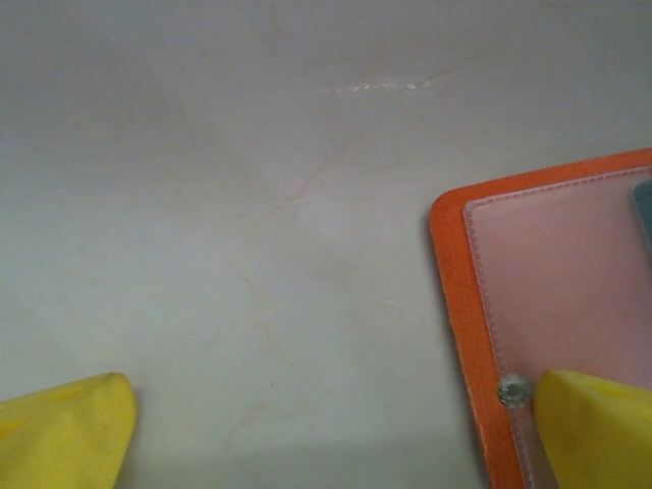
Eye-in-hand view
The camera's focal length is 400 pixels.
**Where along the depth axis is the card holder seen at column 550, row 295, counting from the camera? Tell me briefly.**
10.5 centimetres from the camera.

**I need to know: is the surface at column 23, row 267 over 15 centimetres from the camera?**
No

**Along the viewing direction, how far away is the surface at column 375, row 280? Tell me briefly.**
Roughly 10.4 centimetres from the viewpoint.

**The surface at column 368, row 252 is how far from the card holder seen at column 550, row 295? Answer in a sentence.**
The distance is about 5.0 centimetres.

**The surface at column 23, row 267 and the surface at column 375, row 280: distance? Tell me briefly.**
Somewhere around 9.0 centimetres.

